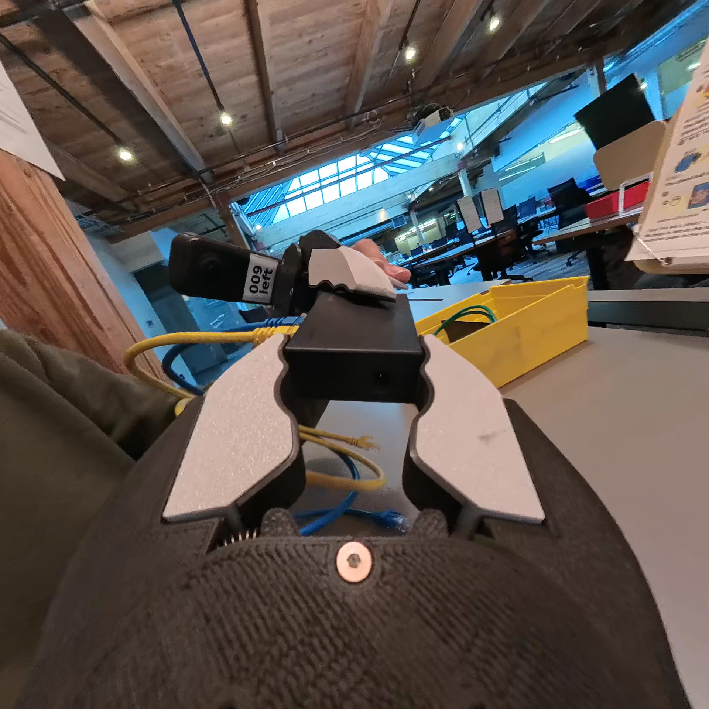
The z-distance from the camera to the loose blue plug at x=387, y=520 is 0.294 m.
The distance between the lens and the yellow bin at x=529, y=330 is 0.440 m.
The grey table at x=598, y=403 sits 0.340 m from the camera.
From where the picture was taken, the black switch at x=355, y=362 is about 0.112 m away.
